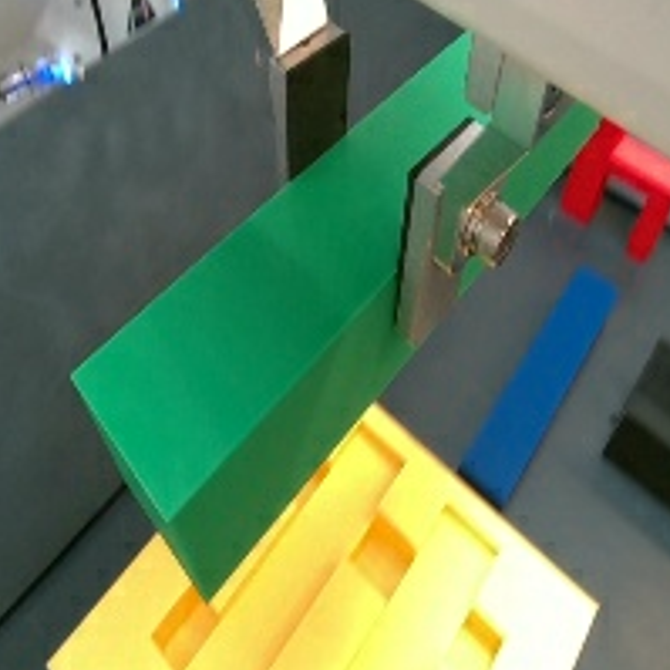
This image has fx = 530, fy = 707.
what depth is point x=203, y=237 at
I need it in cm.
Point x=203, y=237 sits about 44.4 centimeters away.
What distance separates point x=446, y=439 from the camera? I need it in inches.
Estimated at 16.9 inches.
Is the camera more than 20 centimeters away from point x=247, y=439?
Nope
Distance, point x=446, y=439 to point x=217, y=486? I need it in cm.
34.5 centimeters
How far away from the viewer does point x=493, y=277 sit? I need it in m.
It's 0.513 meters away.
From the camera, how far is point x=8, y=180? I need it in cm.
Maybe 36.6 centimeters.
